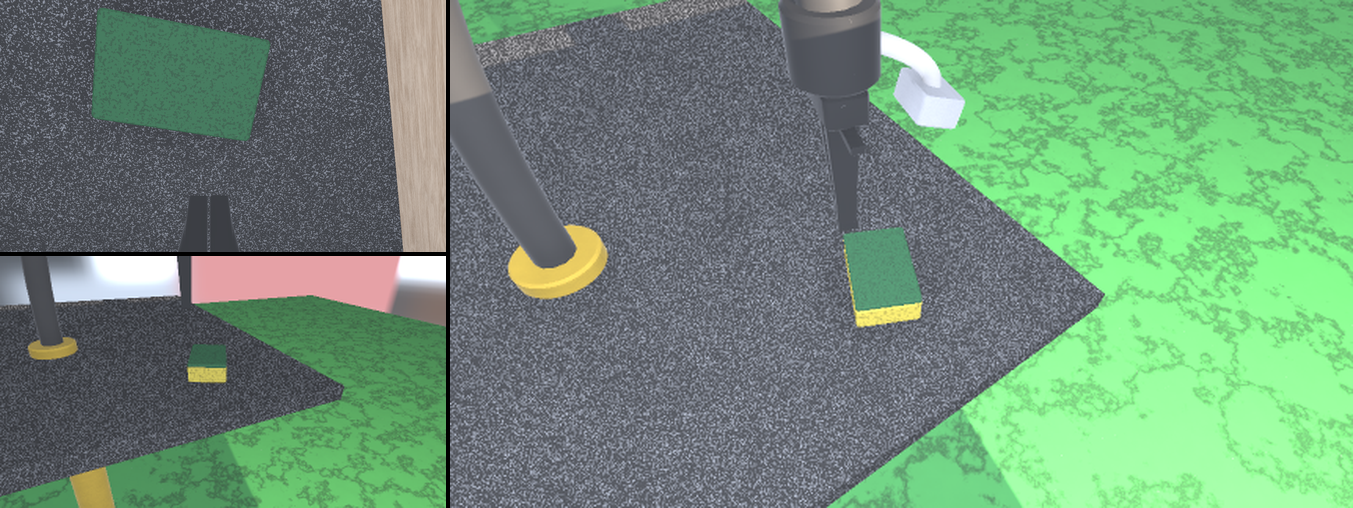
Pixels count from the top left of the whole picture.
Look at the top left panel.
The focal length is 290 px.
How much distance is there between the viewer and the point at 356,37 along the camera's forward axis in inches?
8.48

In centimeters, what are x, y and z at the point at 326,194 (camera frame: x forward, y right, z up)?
(25.4, 9.0, -5.9)

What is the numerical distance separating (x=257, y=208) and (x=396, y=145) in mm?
830

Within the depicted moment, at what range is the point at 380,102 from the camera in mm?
232

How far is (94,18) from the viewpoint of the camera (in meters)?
0.199

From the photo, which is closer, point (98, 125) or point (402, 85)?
point (98, 125)

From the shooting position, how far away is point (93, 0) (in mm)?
196

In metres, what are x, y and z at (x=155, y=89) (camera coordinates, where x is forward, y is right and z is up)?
(0.182, -0.042, 0.023)

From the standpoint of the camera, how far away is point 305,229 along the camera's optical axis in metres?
0.263

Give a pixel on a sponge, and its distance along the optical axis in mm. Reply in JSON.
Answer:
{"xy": [176, 75], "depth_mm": 180}

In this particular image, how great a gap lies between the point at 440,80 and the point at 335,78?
0.599 metres

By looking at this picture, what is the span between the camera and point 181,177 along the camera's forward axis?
0.785 ft

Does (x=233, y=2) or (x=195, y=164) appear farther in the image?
(x=195, y=164)

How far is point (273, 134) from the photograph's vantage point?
23.4 centimetres

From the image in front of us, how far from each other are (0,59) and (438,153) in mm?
879

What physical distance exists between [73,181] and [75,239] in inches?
2.18

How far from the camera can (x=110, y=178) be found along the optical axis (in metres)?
0.235

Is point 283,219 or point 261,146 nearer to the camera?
point 261,146
